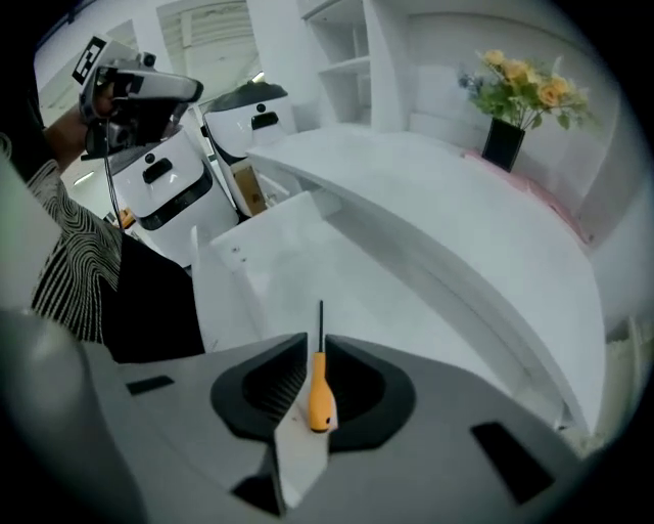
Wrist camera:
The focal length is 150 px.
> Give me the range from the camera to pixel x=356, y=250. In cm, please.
28.4
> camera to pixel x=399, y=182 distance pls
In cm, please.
20.0
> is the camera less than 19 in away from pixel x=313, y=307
Yes
